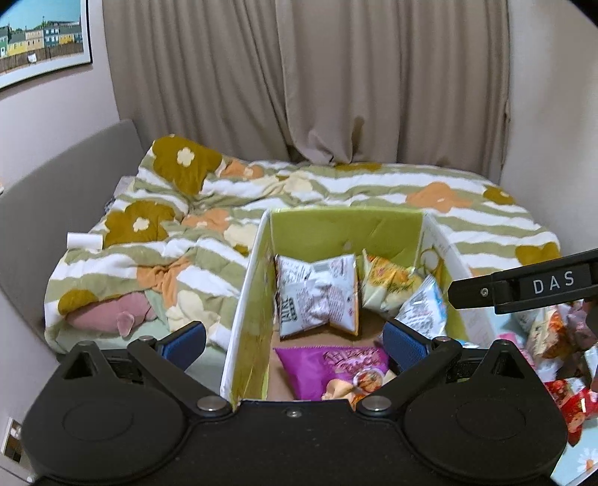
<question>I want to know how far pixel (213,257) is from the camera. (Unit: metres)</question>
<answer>0.740m</answer>
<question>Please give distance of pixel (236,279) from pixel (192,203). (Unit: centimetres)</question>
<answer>54.5cm</answer>
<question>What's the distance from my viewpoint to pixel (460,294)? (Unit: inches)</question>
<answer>5.8in</answer>
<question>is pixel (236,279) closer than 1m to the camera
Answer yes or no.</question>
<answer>yes</answer>
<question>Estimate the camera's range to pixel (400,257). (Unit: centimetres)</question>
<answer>43.1cm</answer>
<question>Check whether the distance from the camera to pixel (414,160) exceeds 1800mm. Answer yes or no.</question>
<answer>no</answer>
